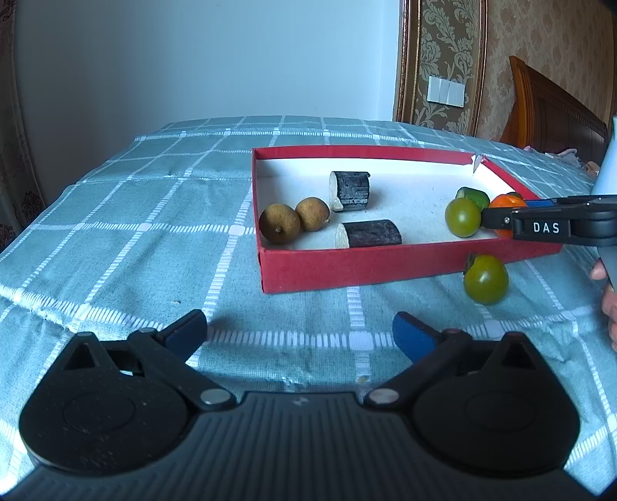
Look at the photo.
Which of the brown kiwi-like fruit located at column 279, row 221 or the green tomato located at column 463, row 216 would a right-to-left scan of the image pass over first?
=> the green tomato
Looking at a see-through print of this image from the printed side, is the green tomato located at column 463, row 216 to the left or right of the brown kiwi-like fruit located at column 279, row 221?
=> right
